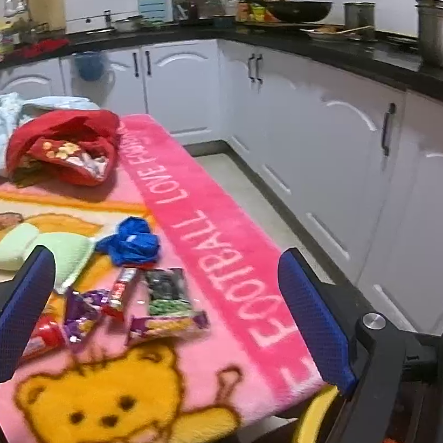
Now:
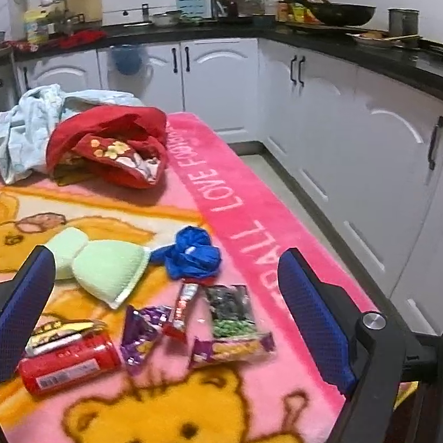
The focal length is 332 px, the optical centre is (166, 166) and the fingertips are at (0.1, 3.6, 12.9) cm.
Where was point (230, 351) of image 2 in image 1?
[162, 327]
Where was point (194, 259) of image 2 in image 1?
[134, 246]
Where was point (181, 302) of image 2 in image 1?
[119, 284]
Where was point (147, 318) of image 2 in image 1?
[89, 300]
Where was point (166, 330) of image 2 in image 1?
[104, 310]
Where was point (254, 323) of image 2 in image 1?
[188, 302]
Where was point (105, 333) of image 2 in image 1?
[51, 315]
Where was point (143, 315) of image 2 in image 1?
[85, 297]
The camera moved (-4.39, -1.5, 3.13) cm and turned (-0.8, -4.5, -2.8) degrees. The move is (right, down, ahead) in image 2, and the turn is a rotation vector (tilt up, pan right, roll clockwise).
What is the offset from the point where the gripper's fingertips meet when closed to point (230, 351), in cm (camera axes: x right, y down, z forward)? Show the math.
Same point in image 1: (162, 327)
Lens distortion: too large to triangulate
Estimated depth ≈ 25.1 cm
Right of the camera ≈ 5.5 cm
Down from the camera ≈ 16.1 cm
Offset = (right, down, depth) - fingertips = (5.5, 16.1, 25.1) - (0.1, 3.6, 12.9) = (5.4, 12.5, 12.2) cm
Between the fingers? no
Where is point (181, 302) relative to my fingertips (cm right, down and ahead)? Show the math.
Same point in image 1: (119, 284)
Lens distortion: too large to triangulate
Estimated depth ≈ 30.3 cm
Right of the camera ≈ 1.4 cm
Down from the camera ≈ 13.3 cm
Offset = (right, down, depth) - fingertips = (1.4, 13.3, 30.3) - (0.1, 3.6, 12.9) = (1.3, 9.7, 17.4) cm
Between the fingers? no
